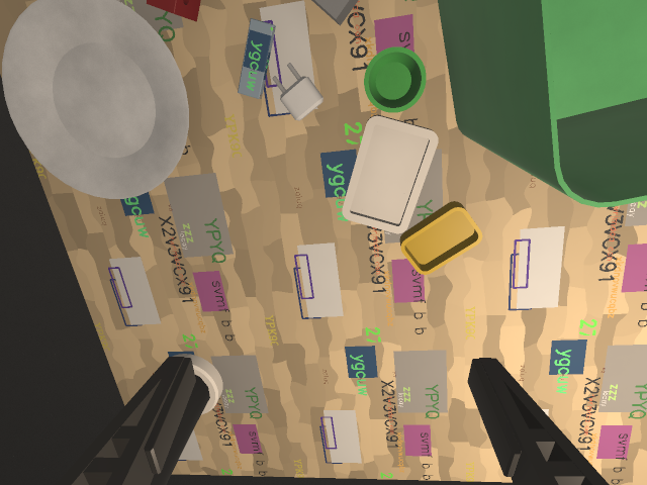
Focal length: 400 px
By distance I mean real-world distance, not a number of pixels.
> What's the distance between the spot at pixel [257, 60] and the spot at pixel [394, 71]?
13.1 centimeters
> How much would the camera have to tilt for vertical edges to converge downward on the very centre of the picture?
22°
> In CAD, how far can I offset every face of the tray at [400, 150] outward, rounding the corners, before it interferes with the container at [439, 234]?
0.6 centimeters
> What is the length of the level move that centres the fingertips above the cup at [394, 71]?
8.2 centimeters
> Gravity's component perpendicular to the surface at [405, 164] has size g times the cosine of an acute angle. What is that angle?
0°
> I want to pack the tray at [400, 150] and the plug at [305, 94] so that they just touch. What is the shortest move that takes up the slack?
4.8 centimeters
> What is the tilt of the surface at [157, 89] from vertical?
69°
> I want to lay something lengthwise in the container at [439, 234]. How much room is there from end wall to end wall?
6.9 centimeters
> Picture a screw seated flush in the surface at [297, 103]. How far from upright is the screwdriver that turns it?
0°
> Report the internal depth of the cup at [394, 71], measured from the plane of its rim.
3.4 centimeters
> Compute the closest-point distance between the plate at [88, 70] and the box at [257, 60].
5.0 centimeters
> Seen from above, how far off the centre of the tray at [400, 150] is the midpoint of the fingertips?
2.6 centimeters
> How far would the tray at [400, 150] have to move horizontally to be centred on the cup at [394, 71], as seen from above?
9.0 centimeters
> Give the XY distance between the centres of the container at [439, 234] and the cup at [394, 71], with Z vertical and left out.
16.5 centimeters
